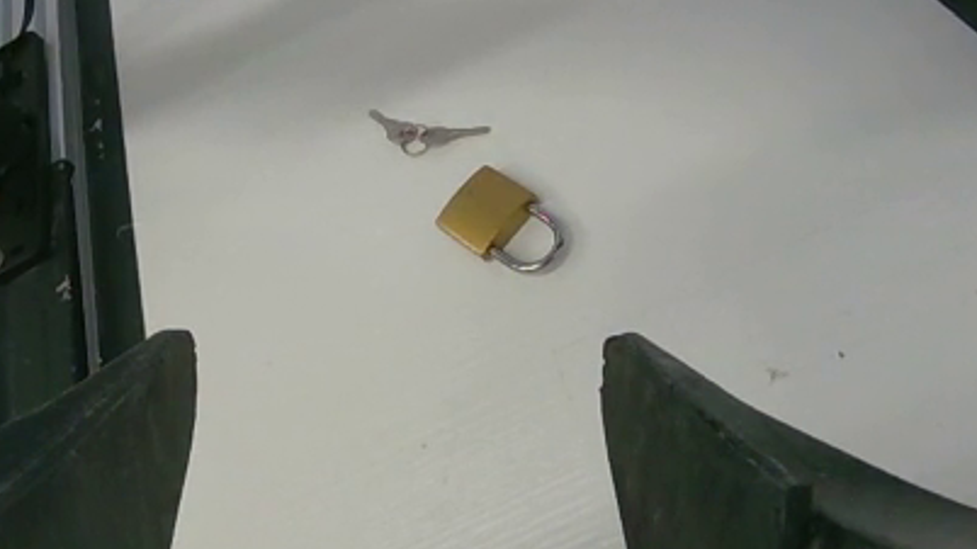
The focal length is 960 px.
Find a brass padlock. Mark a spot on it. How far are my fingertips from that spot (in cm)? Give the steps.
Where the fingertips would meet: at (397, 356), depth ≈ 14.9 cm
Brass padlock: at (487, 212), depth ≈ 42.6 cm
Ahead = object depth − fingertip depth = 42.6 − 14.9 = 27.7 cm
Right of the fingertips ≈ 3.9 cm
Down from the fingertips ≈ -2.9 cm
Total distance = √(ahead² + right² + down²) = √(27.7² + 3.9² + (-2.9)²) = 28.1 cm
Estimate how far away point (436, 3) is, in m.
0.522
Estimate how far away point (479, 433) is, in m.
0.390
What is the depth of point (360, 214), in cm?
47.2
